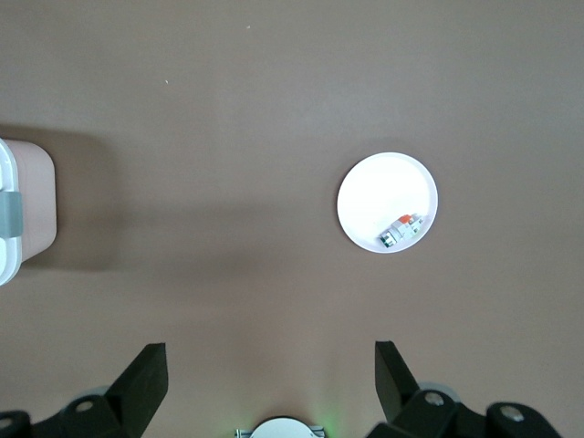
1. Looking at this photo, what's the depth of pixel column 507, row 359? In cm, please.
73.1 centimetres
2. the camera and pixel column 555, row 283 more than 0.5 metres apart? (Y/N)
Y
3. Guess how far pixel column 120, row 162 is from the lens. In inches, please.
24.6 inches
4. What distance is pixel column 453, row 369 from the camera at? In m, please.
0.731 metres
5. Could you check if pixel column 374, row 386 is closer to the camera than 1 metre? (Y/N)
Y
